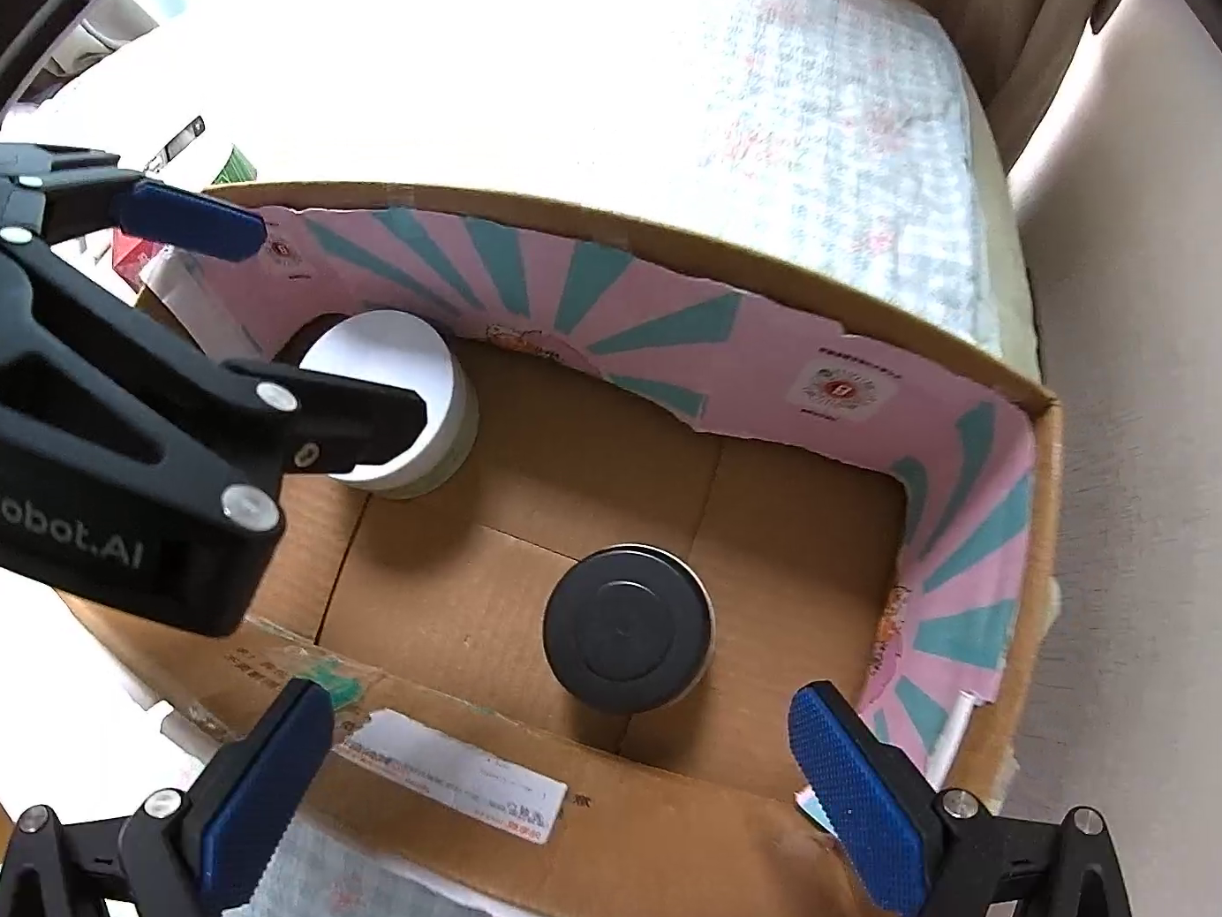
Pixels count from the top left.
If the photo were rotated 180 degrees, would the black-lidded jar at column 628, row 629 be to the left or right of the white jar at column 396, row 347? Left
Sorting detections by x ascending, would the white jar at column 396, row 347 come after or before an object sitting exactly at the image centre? Before
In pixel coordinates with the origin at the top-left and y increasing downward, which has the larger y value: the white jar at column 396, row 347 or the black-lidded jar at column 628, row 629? The black-lidded jar
